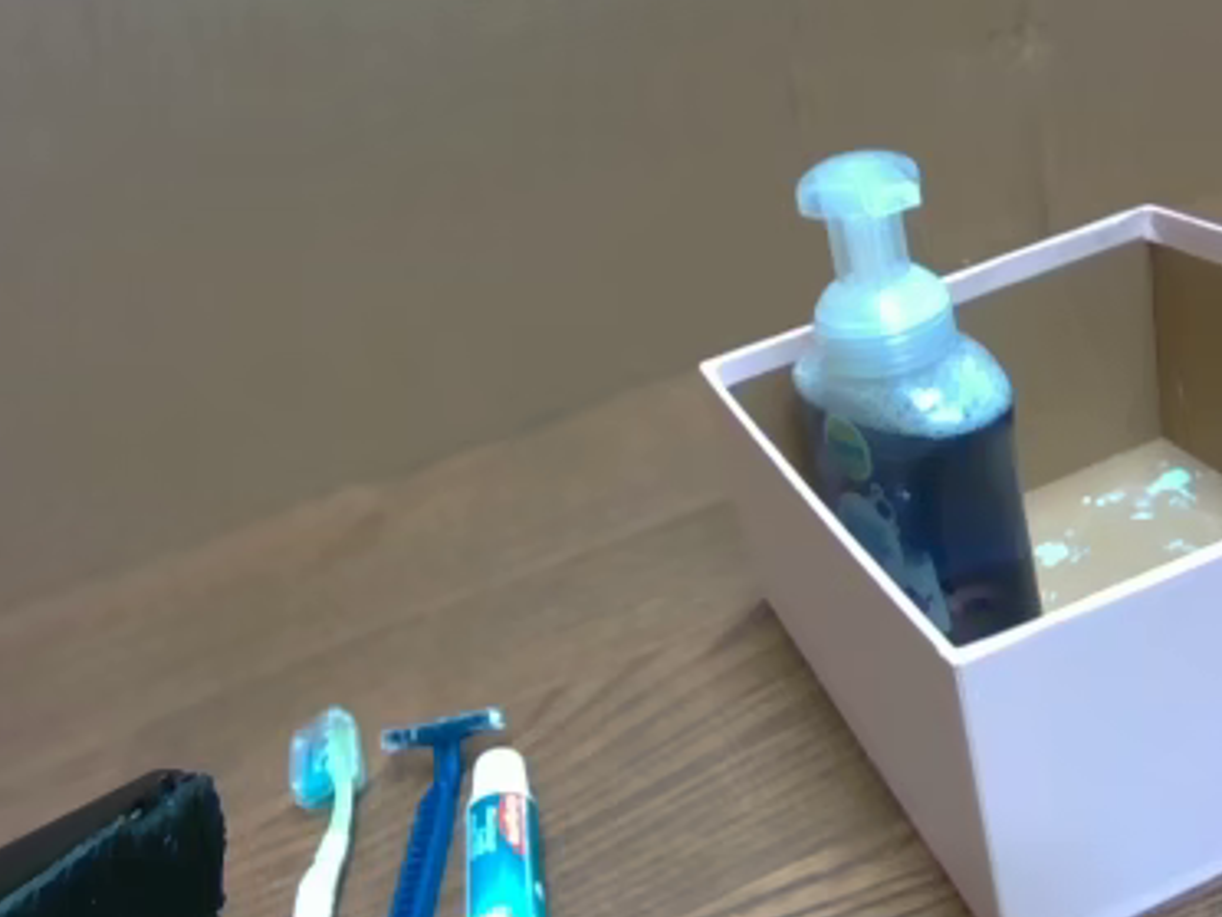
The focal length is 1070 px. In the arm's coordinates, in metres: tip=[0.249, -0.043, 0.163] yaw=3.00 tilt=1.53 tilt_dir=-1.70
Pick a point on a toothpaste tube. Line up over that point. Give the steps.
Toothpaste tube: at (514, 892)
Where the gripper would land: below the picture
Error right in the picture ≈ -0.097 m
Error up in the picture ≈ 0.136 m
Picture right, in the arm's axes = (cos(yaw), sin(yaw)) = (cos(3.00), sin(3.00)) = (-0.990, 0.141)
Picture up, in the arm's axes = (-sin(yaw), cos(yaw)) = (-0.141, -0.990)
Move = error right × picture right + error up × picture up = -0.097 × (-0.990, 0.141) + 0.136 × (-0.141, -0.990) = (0.077, -0.148) m
Target = tip + move = (0.249, -0.043) + (0.077, -0.148) = (0.326, -0.191) m
Length of the move = √(0.077² + (-0.148)²) = 0.167 m
Already lined up (within 0.02 m)? 0.167 ≥ 0.02, so no
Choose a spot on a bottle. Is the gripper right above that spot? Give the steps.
Bottle: at (901, 386)
Where the gripper would land: below the picture
Error right in the picture ≈ 0.035 m
Error up in the picture ≈ 0.198 m
Picture right, in the arm's axes = (cos(yaw), sin(yaw)) = (cos(3.00), sin(3.00)) = (-0.990, 0.141)
Picture up, in the arm's axes = (-sin(yaw), cos(yaw)) = (-0.141, -0.990)
Move = error right × picture right + error up × picture up = 0.035 × (-0.990, 0.141) + 0.198 × (-0.141, -0.990) = (-0.063, -0.191) m
Target = tip + move = (0.249, -0.043) + (-0.063, -0.191) = (0.186, -0.234) m
Length of the move = √((-0.063)² + (-0.191)²) = 0.201 m
Lined up (within 0.02 m)? 0.201 ≥ 0.02, so no
